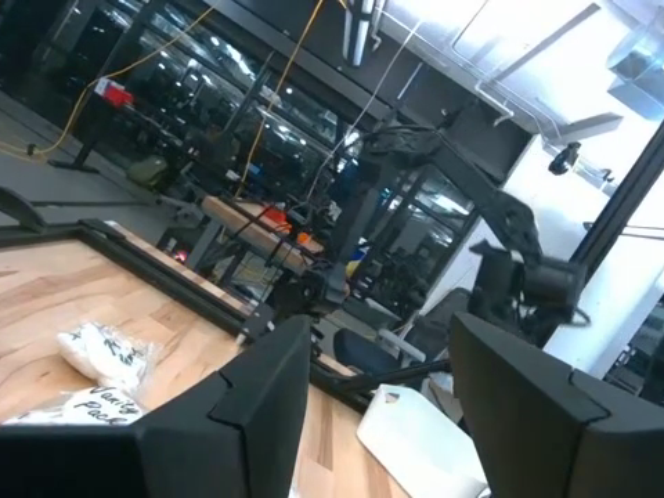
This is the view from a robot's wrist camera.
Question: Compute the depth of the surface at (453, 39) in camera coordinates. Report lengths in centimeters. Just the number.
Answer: 400.9

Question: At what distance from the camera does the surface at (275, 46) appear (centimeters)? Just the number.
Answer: 423.2

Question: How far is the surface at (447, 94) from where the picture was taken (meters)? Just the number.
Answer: 4.461

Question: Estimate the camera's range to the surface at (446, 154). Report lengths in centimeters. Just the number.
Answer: 68.7

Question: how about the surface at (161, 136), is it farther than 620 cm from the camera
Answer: No

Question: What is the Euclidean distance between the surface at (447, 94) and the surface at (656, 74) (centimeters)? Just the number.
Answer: 213.1

